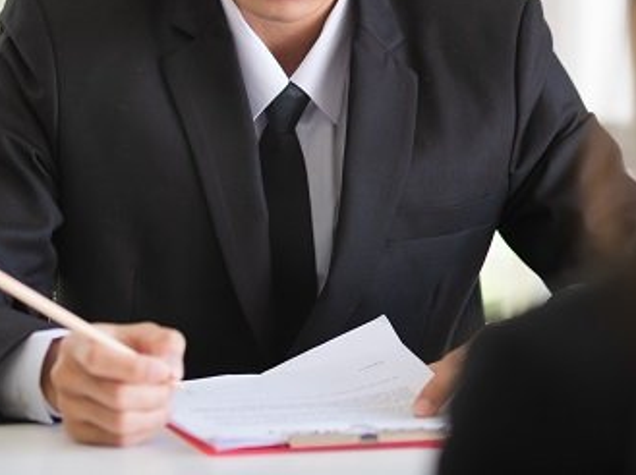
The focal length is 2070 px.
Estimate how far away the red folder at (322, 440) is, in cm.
148.1
